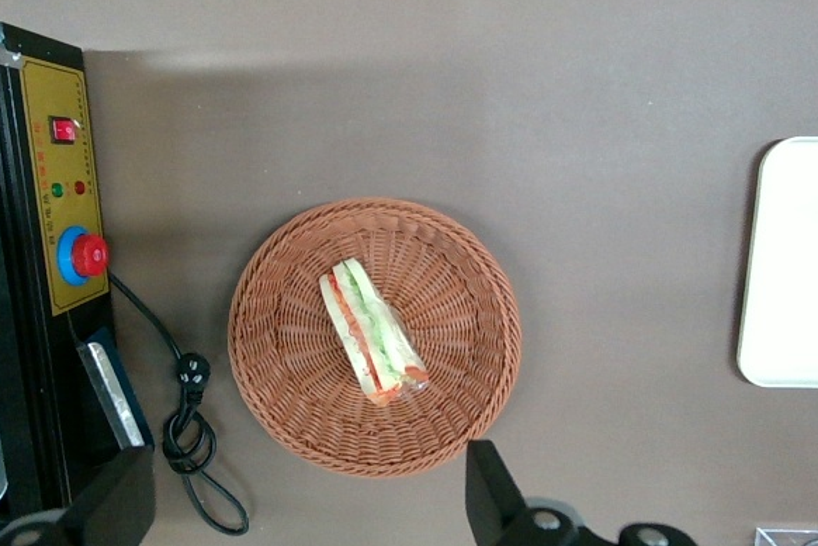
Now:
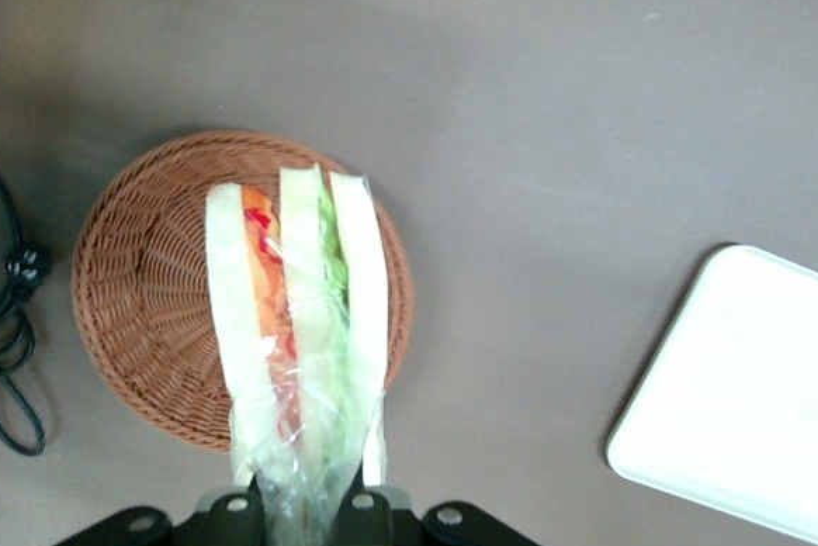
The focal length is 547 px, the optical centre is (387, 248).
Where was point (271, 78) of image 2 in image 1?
[331, 154]
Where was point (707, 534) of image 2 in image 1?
out of view
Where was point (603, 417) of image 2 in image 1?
[723, 337]
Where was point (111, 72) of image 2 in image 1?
[208, 197]
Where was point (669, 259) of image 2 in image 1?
[725, 176]
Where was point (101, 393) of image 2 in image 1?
[280, 462]
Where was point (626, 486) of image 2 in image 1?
[770, 394]
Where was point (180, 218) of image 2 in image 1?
[298, 293]
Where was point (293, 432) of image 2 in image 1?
moved
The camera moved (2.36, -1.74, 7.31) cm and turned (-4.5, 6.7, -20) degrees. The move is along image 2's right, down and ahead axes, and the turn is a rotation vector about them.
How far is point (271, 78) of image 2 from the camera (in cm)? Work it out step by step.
Match in image 1: (331, 154)
Lens distortion: small
Without the rotation = (331, 154) rotated by (4.5, -6.7, 20) degrees = (310, 83)
Disparity in x = 310 − 271 = 39 px
Pixels from centre = 310 − 387 = -77 px
Depth = (focal length × move right − pixels from centre × move ahead) ÷ disparity = (547 × 2.36 − (-77) × 7.31) ÷ 39 = (1290.92 − (-562.87)) ÷ 39 = 1853.79 ÷ 39 = 47.5 cm
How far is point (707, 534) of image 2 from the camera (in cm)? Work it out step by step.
Match in image 1: out of view, so can't triangulate
Depth ≈ 58.3 cm
